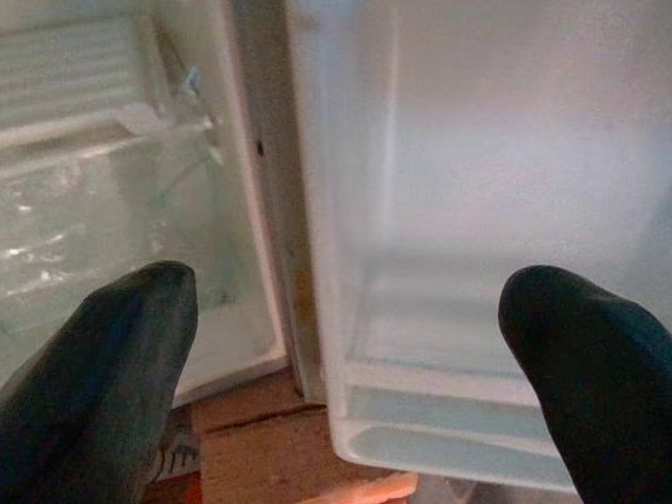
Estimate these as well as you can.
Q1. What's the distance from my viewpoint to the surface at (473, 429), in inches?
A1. It's 13.2 inches away.

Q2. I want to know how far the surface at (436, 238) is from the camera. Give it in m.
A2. Its depth is about 0.340 metres.

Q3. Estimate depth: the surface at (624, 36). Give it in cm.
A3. Maybe 23.2 centimetres.

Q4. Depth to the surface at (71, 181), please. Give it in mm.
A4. Estimated at 418 millimetres.

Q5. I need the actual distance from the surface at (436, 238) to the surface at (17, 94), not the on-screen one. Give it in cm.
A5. Looks like 34.2 centimetres.

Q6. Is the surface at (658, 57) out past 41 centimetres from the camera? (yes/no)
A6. No.

